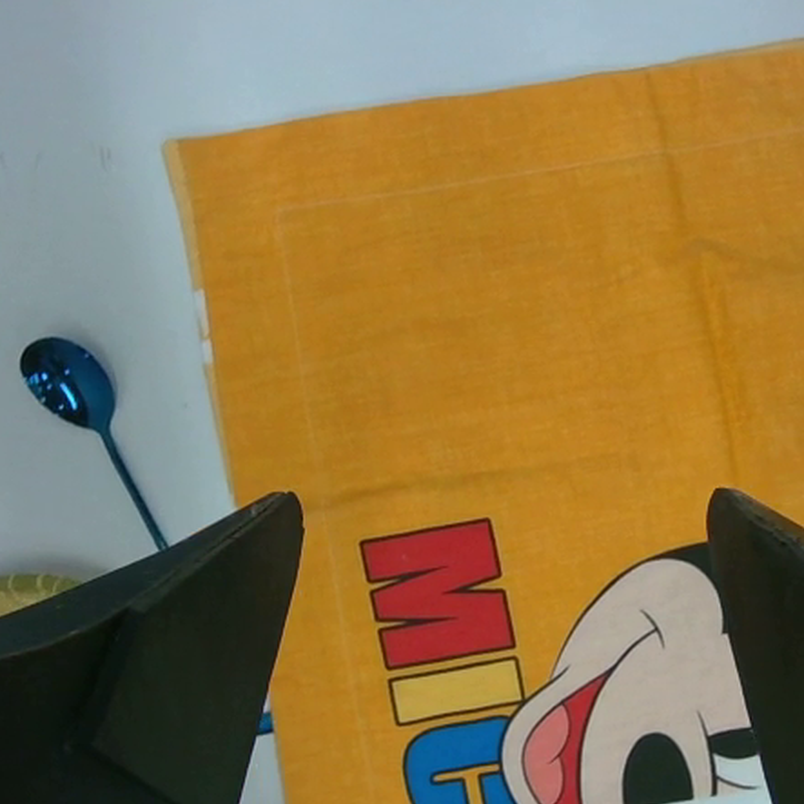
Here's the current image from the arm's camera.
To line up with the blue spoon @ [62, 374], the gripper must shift left.
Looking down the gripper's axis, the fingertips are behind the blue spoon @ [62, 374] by 174 mm.
